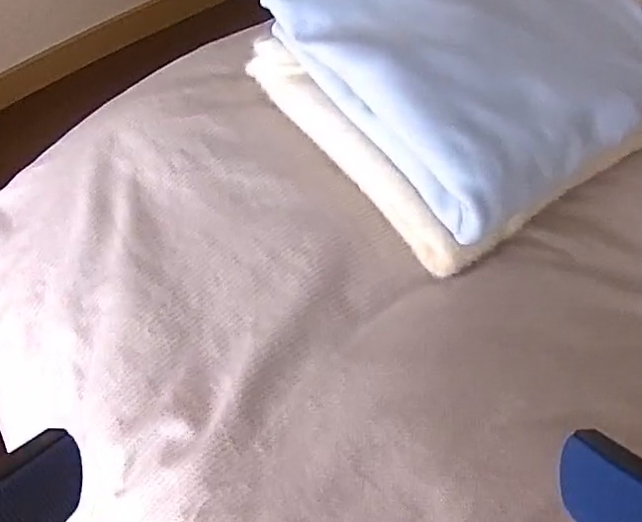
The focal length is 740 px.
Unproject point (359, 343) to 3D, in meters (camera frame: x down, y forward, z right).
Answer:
(0.049, 0.436, 0.023)

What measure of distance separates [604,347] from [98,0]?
1.319 metres

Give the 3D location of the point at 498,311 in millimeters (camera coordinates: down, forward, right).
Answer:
(32, 455, 111)

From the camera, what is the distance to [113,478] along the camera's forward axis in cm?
42.2

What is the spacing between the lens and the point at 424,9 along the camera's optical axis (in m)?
0.519

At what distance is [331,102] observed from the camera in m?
0.527

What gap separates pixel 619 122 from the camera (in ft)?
1.617

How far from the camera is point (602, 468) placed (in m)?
0.120

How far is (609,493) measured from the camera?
0.115 metres

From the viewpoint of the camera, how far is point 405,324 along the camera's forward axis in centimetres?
44.4

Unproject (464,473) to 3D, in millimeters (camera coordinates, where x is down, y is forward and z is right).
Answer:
(116, 390, 79)

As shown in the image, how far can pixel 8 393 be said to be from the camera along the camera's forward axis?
1.818ft

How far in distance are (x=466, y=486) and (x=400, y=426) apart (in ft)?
0.165

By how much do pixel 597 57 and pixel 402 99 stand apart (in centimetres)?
17.1

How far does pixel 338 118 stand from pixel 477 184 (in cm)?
12.8

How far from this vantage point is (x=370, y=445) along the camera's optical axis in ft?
1.308

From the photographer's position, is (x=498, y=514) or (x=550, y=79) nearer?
(x=498, y=514)

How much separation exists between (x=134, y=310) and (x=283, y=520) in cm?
18.7

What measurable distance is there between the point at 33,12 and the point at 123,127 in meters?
0.983

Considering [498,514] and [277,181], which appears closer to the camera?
[498,514]
